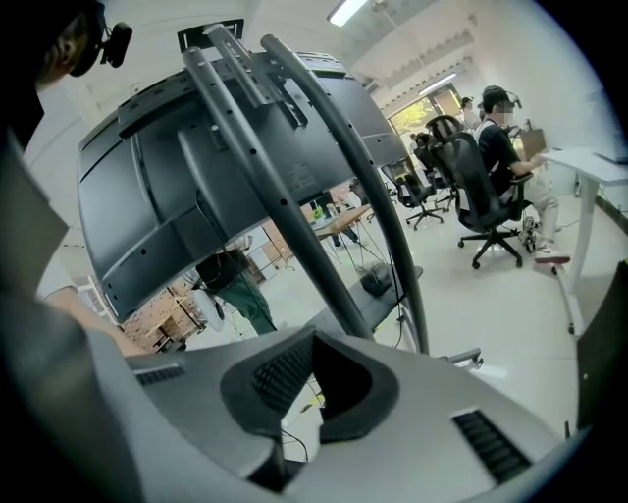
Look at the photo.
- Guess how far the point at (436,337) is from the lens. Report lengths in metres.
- 0.684 metres.
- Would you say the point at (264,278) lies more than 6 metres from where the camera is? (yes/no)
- No.
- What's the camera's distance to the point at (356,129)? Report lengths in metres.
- 0.417 metres.
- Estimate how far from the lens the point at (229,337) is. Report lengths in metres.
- 2.025 metres.
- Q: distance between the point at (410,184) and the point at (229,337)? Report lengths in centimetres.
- 357.7 centimetres.
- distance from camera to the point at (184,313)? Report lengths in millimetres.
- 2721 millimetres.
